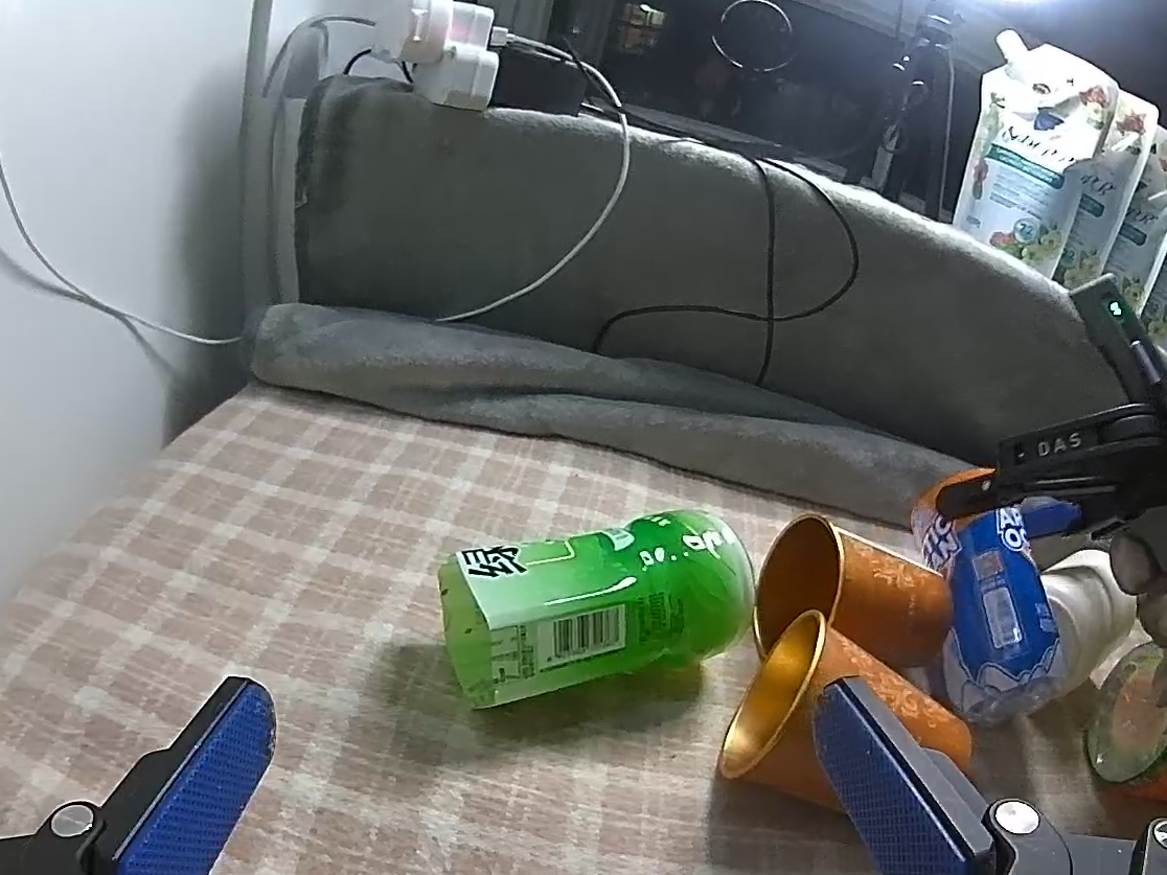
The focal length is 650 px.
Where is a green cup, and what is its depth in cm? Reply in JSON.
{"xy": [596, 606], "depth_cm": 22.6}
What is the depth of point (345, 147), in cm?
37.2
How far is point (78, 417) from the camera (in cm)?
30.6
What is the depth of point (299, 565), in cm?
28.5
